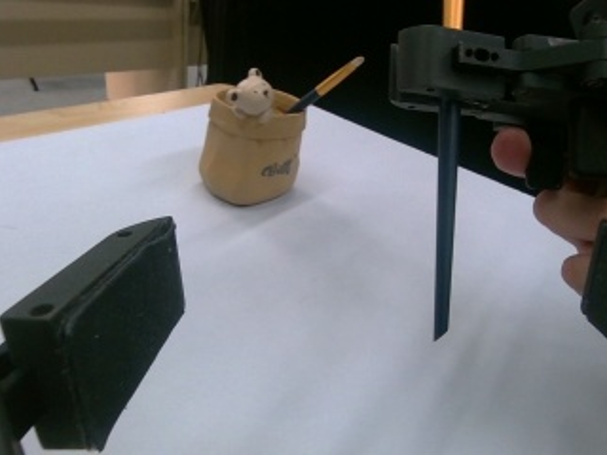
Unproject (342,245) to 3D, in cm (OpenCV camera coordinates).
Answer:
(3.1, 1.4, 32.1)

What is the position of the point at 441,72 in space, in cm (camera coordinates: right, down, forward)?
(4.9, -5.5, 14.2)

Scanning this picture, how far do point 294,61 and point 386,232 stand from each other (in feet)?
3.457

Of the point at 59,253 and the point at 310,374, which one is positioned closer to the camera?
the point at 310,374

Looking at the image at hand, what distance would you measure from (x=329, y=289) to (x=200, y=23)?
179.1 cm

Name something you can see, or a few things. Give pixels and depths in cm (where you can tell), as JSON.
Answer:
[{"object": "tan sack-shaped brush pot", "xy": [251, 150], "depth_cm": 31.9}, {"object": "handle", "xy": [446, 218]}]

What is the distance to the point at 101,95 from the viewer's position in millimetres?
2292

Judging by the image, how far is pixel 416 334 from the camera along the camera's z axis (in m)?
0.255

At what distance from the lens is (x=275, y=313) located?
0.253 meters

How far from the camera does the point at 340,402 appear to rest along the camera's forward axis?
0.685ft

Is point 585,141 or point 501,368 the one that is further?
point 501,368

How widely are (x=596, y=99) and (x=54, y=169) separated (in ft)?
1.214

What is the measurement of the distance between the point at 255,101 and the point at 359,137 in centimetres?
24.4

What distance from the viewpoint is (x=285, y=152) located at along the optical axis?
33.6 centimetres

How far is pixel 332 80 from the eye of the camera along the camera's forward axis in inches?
12.37

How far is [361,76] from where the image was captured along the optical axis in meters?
1.065

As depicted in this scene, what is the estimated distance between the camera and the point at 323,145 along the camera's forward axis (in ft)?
1.566

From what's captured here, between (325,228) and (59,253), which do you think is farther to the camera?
(325,228)
